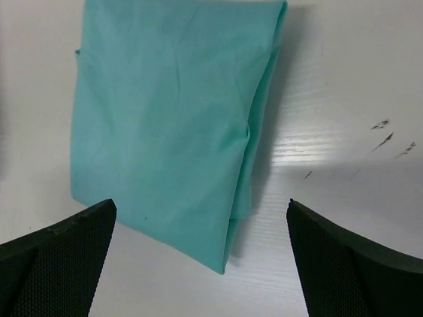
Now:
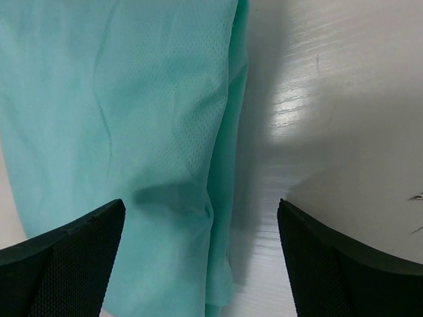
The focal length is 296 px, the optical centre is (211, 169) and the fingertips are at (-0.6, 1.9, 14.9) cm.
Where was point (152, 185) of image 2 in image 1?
[210, 117]
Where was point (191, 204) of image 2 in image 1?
[237, 126]
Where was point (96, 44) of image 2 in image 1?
[183, 27]
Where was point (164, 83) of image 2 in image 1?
[229, 49]
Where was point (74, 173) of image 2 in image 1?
[143, 116]
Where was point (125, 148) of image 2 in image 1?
[192, 93]
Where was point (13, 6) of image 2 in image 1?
[118, 3]
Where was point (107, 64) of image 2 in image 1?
[189, 39]
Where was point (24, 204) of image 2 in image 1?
[80, 154]
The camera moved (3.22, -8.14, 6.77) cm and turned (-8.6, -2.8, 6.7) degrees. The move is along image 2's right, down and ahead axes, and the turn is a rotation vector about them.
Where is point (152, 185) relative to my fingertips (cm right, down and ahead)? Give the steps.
In image 1: (210, 117)
Lens distortion: small
Corrected for the turn = (210, 117) rotated by (8.6, 2.8, -6.7) degrees = (216, 69)
Parallax in y = 69 − 185 = -116 px
Pixels from centre = 69 − 169 = -100 px
Depth = (focal length × move down − pixels from centre × move ahead) ÷ parallax = (296 × (-8.14) − (-100) × 6.77) ÷ (-116) = (-2409.44 − (-677)) ÷ (-116) = -1732.44 ÷ (-116) = 14.9 cm
Right of the camera = (x − centre x) × depth ÷ focal length = (152 − 211) × 14.9 ÷ 296 = -3.0 cm
Down from the camera = (y − centre y) × depth ÷ focal length = (185 − 169) × 14.9 ÷ 296 = 0.8 cm
From the fingertips = (right, down, depth) − fingertips = (-3.0, 0.8, 14.9) − (-0.6, 1.9, 14.9) = (-2.4, -1.1, 0.0) cm
If I closed now, would that point be between the fingertips? maybe
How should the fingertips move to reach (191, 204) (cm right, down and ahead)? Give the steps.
In image 1: (237, 126)
Lens distortion: small
Corrected for the turn = (237, 126) rotated by (8.6, 2.8, -6.7) degrees = (245, 75)
Parallax in y = 75 − 204 = -129 px
Pixels from centre = 75 − 169 = -94 px
Depth = (focal length × move down − pixels from centre × move ahead) ÷ parallax = (296 × (-8.14) − (-94) × 6.77) ÷ (-129) = (-2409.44 − (-636.38)) ÷ (-129) = -1773.06 ÷ (-129) = 13.7 cm
Right of the camera = (x − centre x) × depth ÷ focal length = (191 − 211) × 13.7 ÷ 296 = -0.9 cm
Down from the camera = (y − centre y) × depth ÷ focal length = (204 − 169) × 13.7 ÷ 296 = 1.6 cm
From the fingertips = (right, down, depth) − fingertips = (-0.9, 1.6, 13.7) − (-0.6, 1.9, 14.9) = (-0.3, -0.3, -1.2) cm
If I closed now, would that point be between the fingertips? maybe
